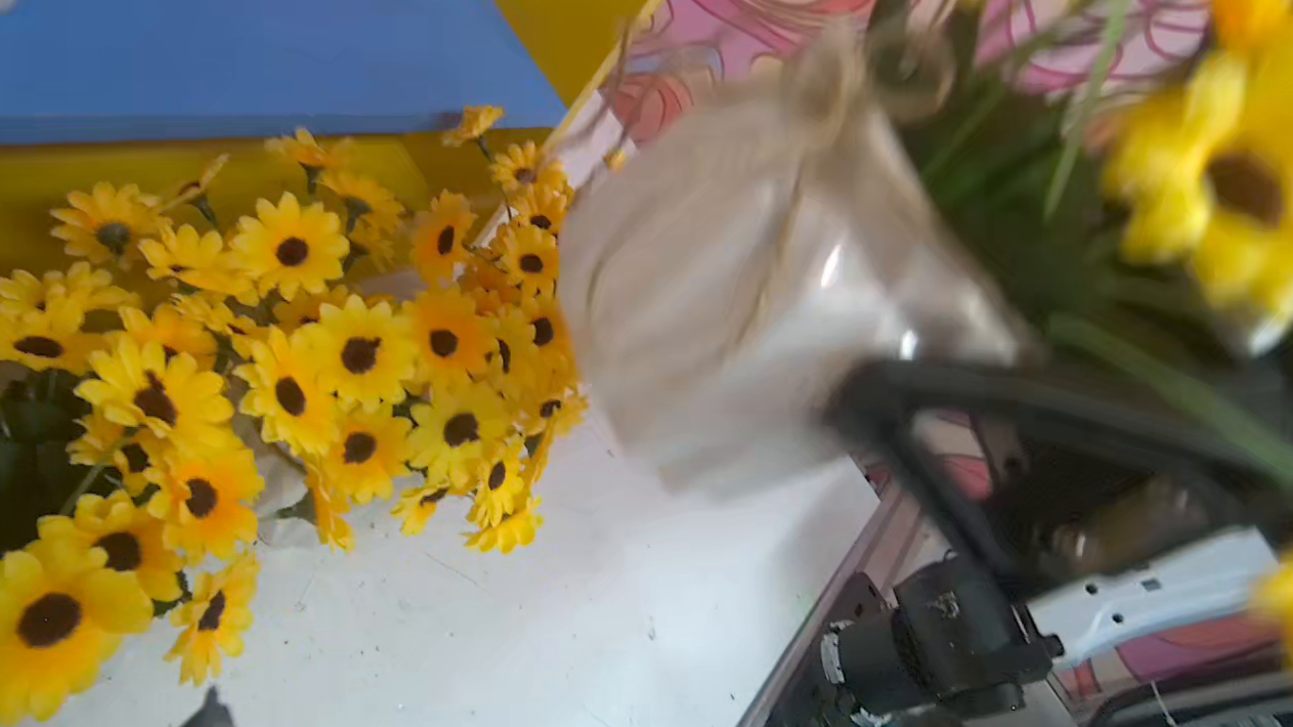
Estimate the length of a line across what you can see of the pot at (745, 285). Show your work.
Real size ≈ 8.0 cm
Opposite edges: (583, 379), (924, 191)
Size in the image = sqrt((924 - 583)^2 + (379 - 191)^2) = 389 px
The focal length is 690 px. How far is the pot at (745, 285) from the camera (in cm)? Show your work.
Depth = focal length * real size / size in the image = 690 * 8.0 / 389 = 14.2 cm
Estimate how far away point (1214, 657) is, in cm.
65.8
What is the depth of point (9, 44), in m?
0.227
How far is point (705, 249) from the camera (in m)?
0.144
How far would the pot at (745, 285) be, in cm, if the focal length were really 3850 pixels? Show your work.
Depth = focal length * real size / size in the image = 3850 * 8.0 / 389 = 79.2 cm
